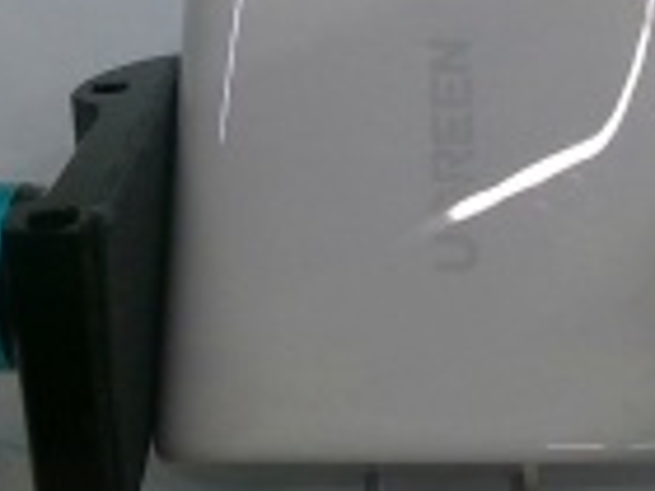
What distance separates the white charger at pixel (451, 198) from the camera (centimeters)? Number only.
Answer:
7.8
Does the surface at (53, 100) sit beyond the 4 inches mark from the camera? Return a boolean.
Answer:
True
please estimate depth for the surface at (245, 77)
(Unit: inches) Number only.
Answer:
3.2
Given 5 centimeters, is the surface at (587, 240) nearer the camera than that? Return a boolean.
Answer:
False
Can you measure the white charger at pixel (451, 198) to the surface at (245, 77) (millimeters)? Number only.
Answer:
19
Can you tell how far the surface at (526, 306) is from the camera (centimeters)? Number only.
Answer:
7.8
